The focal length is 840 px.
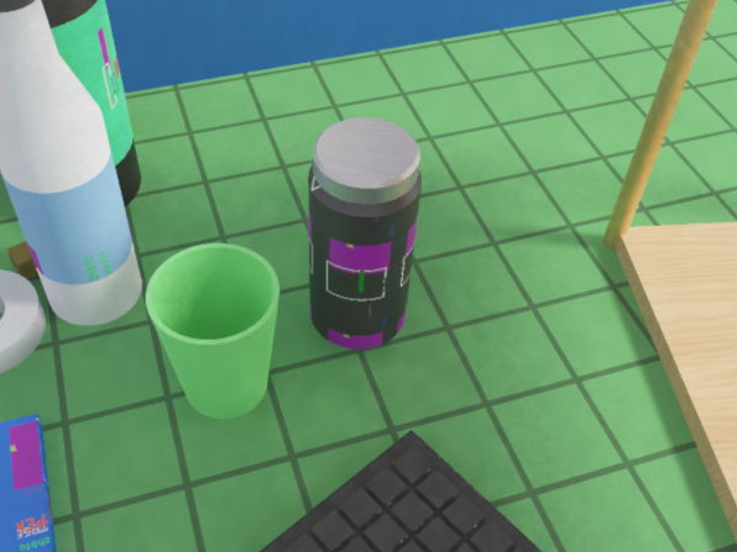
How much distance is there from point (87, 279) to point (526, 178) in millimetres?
329

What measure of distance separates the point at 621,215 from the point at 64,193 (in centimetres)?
35.5

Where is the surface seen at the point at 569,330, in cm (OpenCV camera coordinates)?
(12.8, 3.5, 54.6)

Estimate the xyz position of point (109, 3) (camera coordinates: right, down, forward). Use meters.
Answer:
(-0.261, -0.275, 0.839)

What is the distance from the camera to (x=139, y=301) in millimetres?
546

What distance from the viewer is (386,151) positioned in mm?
440

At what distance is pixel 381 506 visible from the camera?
1.458ft

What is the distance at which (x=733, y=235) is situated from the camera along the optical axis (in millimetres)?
589

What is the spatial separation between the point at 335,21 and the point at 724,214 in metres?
0.498

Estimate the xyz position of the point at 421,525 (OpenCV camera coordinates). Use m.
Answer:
(0.027, 0.129, 0.439)

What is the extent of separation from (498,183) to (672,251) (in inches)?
5.24

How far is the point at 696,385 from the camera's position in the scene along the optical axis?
1.654 ft

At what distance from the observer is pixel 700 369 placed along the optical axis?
512mm

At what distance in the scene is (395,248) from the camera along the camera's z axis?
46.2 cm

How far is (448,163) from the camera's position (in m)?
0.649

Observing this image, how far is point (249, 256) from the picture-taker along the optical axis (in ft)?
1.515
